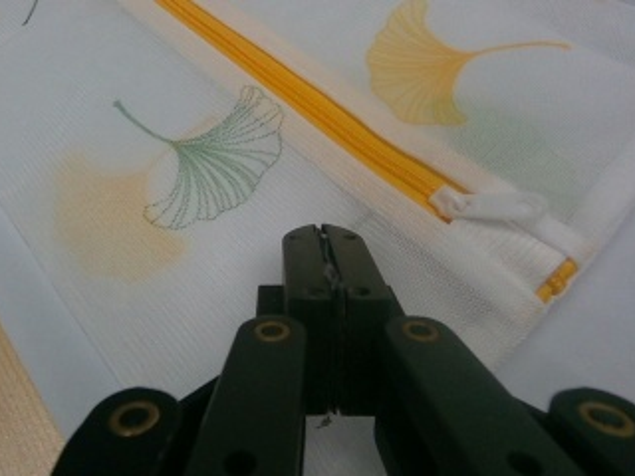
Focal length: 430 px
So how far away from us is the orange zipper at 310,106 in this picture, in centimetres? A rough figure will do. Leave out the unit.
14
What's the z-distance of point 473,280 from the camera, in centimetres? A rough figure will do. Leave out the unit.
11
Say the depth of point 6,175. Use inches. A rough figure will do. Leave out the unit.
5
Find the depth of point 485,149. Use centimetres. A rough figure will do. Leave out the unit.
13
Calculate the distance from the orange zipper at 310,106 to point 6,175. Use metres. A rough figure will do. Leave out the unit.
0.10
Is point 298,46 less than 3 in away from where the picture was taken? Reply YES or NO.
NO.
